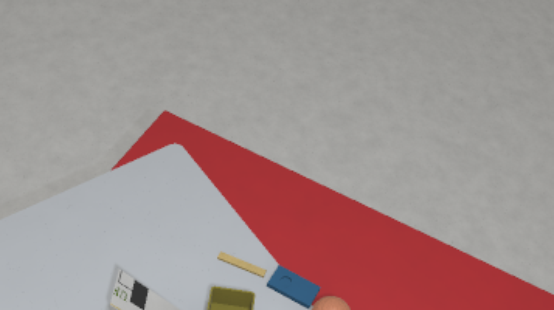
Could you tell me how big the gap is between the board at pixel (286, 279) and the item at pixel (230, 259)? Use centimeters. approximately 1.0 centimetres
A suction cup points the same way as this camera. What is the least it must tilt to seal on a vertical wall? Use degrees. approximately 49 degrees
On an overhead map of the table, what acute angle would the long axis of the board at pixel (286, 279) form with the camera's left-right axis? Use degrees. approximately 29 degrees
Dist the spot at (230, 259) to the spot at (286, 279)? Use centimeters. approximately 8.7 centimetres
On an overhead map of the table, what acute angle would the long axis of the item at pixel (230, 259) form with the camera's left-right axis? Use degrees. approximately 22 degrees
